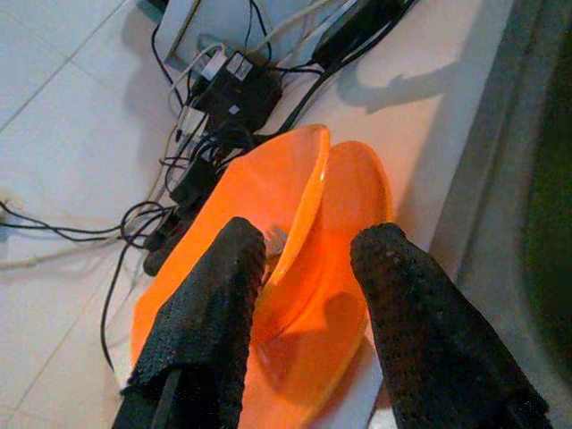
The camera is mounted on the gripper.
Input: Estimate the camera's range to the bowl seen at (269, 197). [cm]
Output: 29.1cm
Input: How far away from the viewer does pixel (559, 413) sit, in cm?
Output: 10.7cm
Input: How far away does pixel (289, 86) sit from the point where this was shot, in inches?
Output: 24.2in
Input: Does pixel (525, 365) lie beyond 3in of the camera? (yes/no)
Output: Yes
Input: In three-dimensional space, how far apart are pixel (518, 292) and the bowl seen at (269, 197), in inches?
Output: 7.4in
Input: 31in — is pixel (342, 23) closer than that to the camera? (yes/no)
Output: Yes
